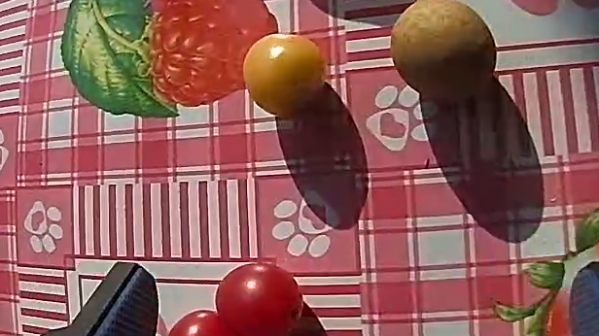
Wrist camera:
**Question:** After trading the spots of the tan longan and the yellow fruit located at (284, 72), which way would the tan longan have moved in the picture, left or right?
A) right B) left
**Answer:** B

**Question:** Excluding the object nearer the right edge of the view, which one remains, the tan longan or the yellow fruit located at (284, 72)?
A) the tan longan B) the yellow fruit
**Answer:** B

